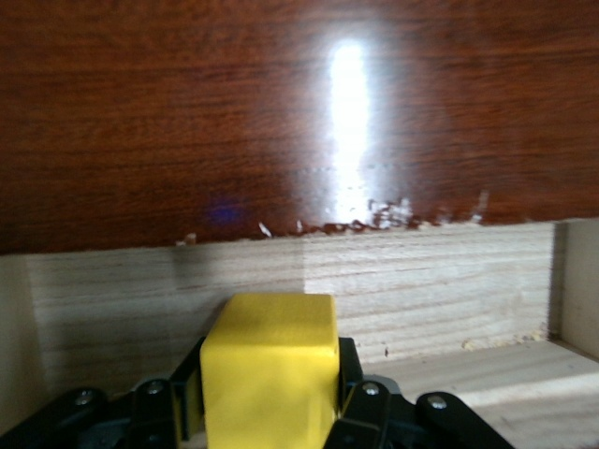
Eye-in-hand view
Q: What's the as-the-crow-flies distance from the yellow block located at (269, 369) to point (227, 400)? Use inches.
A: 0.8 inches.
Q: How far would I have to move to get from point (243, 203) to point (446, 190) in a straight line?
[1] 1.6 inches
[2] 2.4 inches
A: [2] 2.4 inches
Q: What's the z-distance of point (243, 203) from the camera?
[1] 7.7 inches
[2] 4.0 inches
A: [2] 4.0 inches
